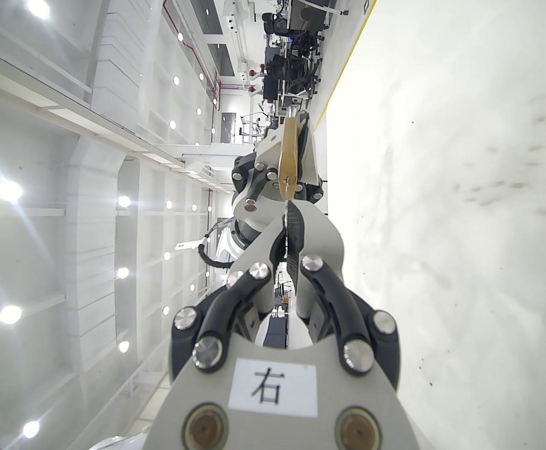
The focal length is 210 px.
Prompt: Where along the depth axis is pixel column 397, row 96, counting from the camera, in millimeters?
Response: approximately 247 millimeters

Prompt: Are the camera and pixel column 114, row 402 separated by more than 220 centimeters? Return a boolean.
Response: true

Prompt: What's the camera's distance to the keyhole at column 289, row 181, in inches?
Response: approximately 5.4 inches

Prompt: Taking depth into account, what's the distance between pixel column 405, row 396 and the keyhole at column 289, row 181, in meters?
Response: approximately 0.318 meters

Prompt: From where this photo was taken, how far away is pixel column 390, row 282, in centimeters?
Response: approximately 28.2 centimeters

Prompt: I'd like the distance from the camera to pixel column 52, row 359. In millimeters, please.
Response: approximately 2378 millimeters

